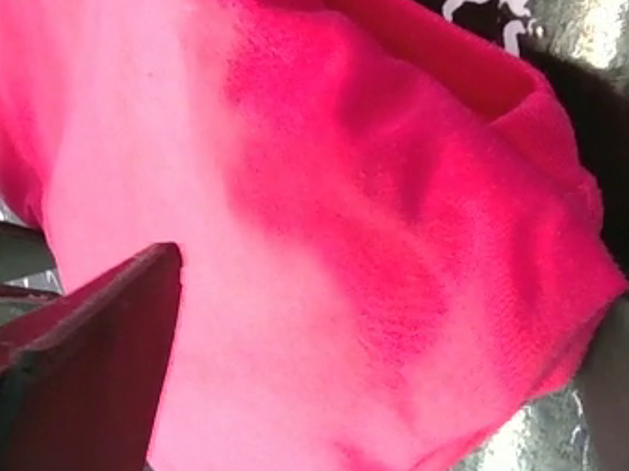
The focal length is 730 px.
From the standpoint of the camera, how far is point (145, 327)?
0.125m

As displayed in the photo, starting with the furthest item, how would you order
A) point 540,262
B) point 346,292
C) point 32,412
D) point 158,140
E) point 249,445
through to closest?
point 249,445
point 158,140
point 346,292
point 540,262
point 32,412

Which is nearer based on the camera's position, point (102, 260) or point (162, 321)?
point (162, 321)

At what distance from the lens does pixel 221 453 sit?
22.4 cm

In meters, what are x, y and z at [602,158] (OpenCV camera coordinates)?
(0.055, -0.015, 0.135)

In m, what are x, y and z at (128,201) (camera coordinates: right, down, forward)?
(-0.051, -0.010, 0.208)

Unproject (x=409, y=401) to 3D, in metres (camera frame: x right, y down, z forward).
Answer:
(0.019, 0.033, 0.148)

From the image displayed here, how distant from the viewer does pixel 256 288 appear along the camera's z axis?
0.169 meters

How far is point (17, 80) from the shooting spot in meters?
0.252

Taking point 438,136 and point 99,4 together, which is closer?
point 438,136

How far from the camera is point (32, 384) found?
0.085 meters

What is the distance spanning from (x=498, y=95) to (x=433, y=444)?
7.2cm

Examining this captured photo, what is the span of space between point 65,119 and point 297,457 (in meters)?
0.124

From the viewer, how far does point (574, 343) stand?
124 millimetres

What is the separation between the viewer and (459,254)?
12.3 cm

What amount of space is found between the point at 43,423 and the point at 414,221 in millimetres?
66

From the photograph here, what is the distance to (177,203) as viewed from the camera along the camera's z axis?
18.3 cm

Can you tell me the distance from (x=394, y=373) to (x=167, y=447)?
0.435 feet

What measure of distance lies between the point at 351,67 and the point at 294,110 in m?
0.013

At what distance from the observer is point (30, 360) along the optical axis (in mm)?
90

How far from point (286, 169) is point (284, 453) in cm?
8.9

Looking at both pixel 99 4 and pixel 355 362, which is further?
pixel 99 4

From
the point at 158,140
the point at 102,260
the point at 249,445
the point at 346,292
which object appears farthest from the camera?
the point at 102,260
